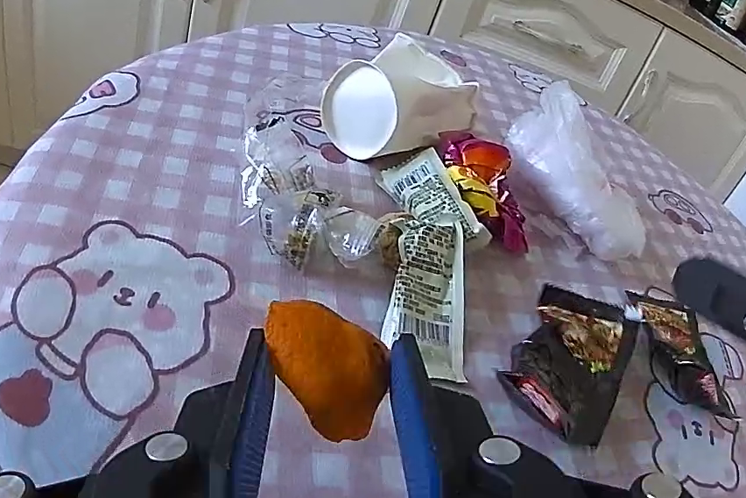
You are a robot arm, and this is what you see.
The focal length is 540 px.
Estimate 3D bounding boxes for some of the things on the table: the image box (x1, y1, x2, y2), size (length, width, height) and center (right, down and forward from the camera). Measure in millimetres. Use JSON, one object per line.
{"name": "black snack wrapper", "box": [498, 285, 638, 446], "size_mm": [67, 53, 18], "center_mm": [89, 51, 228]}
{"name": "clear plastic wrapper", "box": [256, 190, 335, 271], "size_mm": [28, 23, 25], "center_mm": [-36, -8, 227]}
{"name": "clear plastic wrapper", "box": [322, 207, 412, 271], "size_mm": [41, 24, 25], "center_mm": [-2, -1, 235]}

